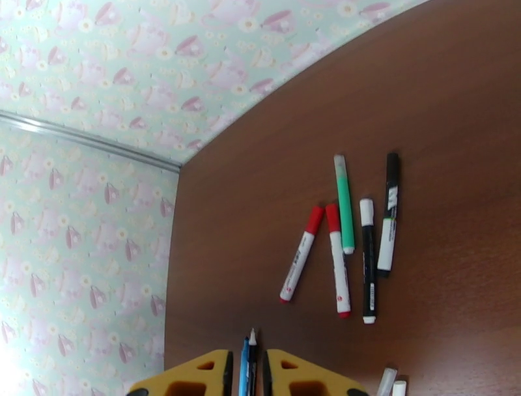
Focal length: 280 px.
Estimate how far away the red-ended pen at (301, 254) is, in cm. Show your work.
Real size ≈ 14.3 cm
Edge pixels: (283, 302), (320, 207)
Size in pixels = √((320 - 283)² + (302 - 207)²) = 102 px
Depth = focal length × real size / size in pixels = 280 × 14.3 / 102 = 39.3 cm
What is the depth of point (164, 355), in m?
0.69
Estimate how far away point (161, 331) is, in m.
0.77
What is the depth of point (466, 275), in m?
0.20
